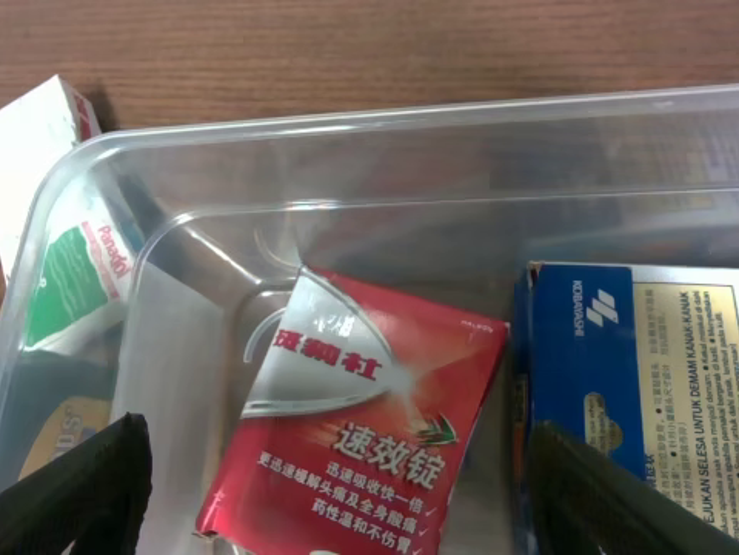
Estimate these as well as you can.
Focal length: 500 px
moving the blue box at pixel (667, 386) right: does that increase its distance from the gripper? Yes
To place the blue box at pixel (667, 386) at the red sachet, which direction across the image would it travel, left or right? Left
